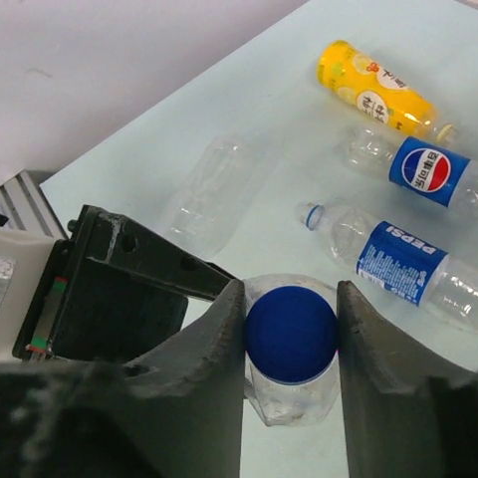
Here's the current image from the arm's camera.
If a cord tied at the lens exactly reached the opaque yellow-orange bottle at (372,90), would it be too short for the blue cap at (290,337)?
no
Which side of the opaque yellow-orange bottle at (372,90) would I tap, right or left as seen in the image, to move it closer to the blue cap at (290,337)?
right
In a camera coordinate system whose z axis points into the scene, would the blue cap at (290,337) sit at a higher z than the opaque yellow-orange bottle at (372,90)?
no
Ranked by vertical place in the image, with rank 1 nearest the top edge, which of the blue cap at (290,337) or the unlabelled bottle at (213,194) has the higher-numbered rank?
the blue cap
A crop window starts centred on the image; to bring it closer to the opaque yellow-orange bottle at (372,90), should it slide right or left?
right
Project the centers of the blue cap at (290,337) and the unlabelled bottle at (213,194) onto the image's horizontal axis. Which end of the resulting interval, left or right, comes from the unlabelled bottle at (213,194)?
left
